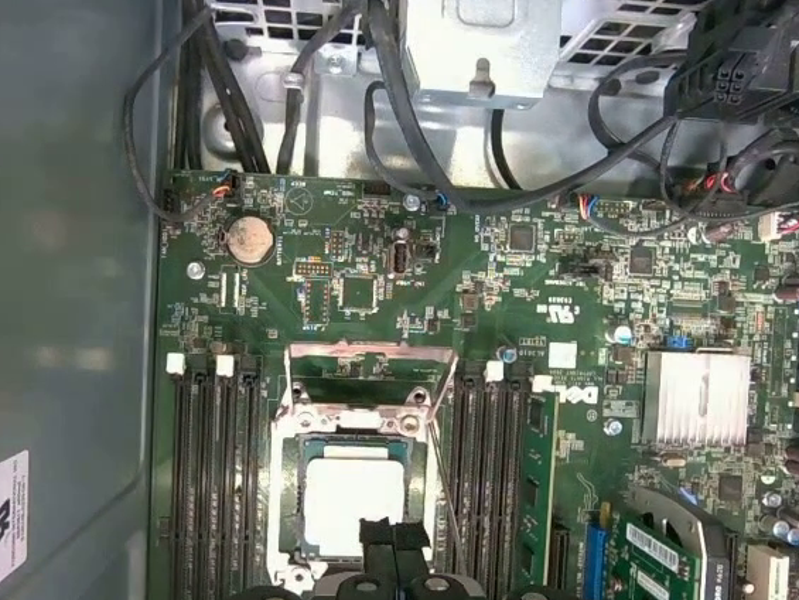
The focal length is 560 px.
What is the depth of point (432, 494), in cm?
26.1
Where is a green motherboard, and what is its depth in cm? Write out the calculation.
Pixel: (536, 324)
Edge pixels: (155, 400), (791, 417)
Apparent span = sqrt((791 - 155)^2 + (417 - 400)^2) = 636 px
Physical span ≈ 30.5 cm
Depth = focal length * physical span / apparent span = 560 * 30.5 / 636 = 26.9 cm
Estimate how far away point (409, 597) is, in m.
0.112
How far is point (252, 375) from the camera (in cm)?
24.7
